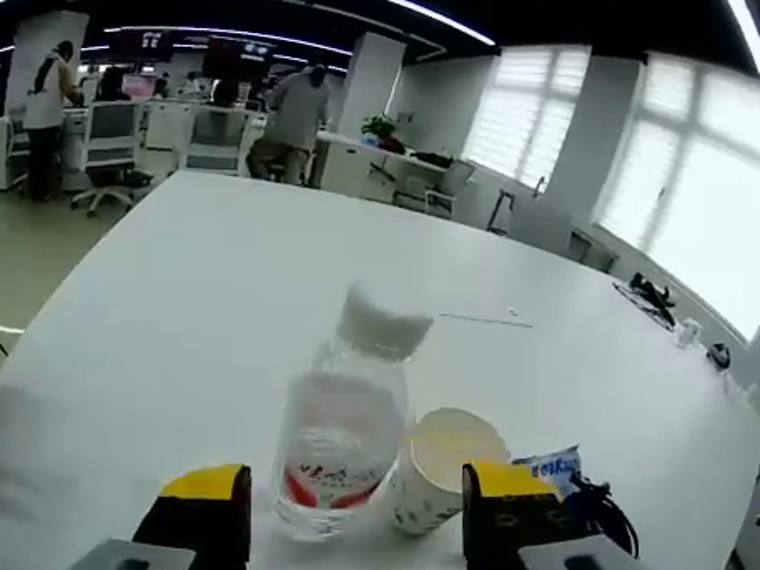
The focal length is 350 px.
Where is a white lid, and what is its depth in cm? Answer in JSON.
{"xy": [388, 334], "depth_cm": 11.7}
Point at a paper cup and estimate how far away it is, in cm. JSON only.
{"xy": [451, 437], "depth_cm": 20.8}
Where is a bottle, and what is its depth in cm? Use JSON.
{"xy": [348, 417], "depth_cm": 12.9}
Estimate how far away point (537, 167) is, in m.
3.240
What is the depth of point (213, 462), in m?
0.223
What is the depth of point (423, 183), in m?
3.509
